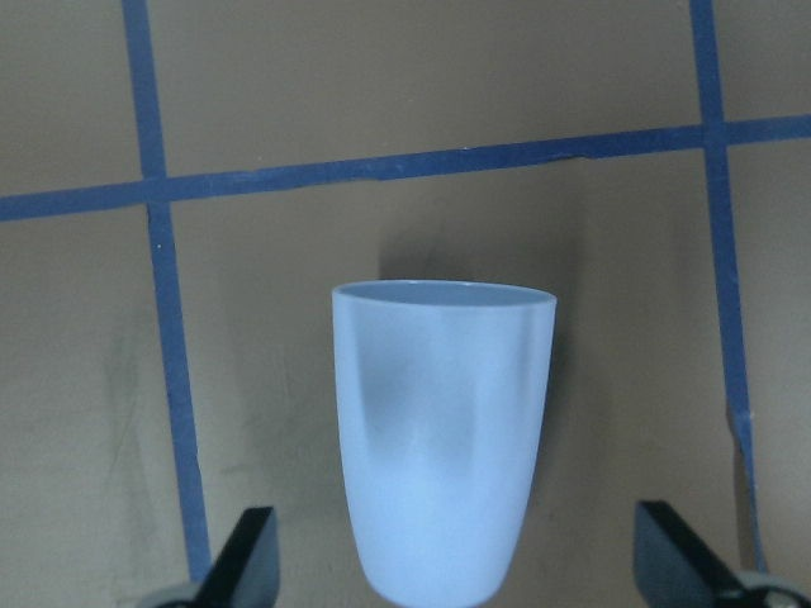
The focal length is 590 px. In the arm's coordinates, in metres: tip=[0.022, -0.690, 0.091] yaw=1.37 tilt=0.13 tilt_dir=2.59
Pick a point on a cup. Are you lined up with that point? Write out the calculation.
Cup: at (444, 430)
Where the gripper would land: (442, 489)
Error right in the picture ≈ 0.000 m
Error up in the picture ≈ 0.018 m
Picture right, in the arm's axes = (cos(yaw), sin(yaw)) = (cos(1.37), sin(1.37)) = (0.199, 0.980)
Picture up, in the arm's axes = (-sin(yaw), cos(yaw)) = (-0.980, 0.199)
Move = error right × picture right + error up × picture up = 0.000 × (0.199, 0.980) + 0.018 × (-0.980, 0.199) = (-0.018, 0.004) m
Goal = tip + move = (0.022, -0.690) + (-0.018, 0.004) = (0.004, -0.686) m
Length of the move = √((-0.018)² + 0.004²) = 0.018 m
Lined up (within 0.02 m)? 0.018 < 0.02, so yes
